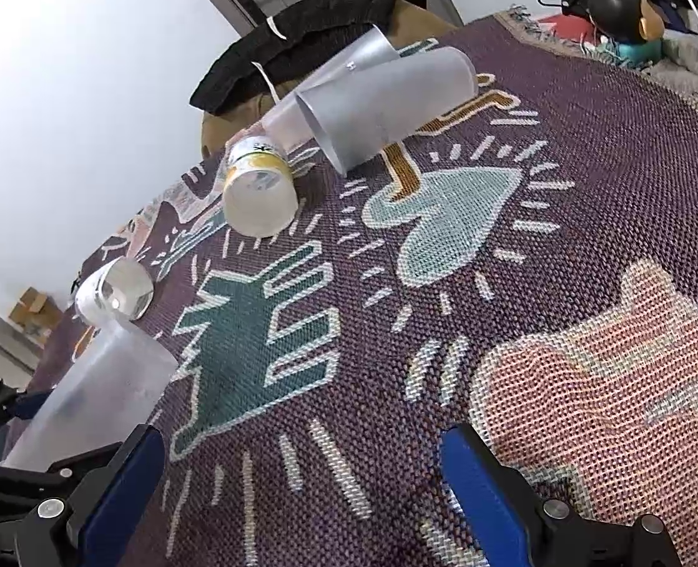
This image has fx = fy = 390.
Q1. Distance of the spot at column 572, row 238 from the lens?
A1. 6.6 in

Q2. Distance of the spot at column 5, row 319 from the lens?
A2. 76.2 in

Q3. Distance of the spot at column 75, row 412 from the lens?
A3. 6.6 in

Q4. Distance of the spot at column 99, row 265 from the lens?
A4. 22.6 in

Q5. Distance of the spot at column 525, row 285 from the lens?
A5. 6.5 in

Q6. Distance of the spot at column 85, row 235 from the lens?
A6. 73.2 in

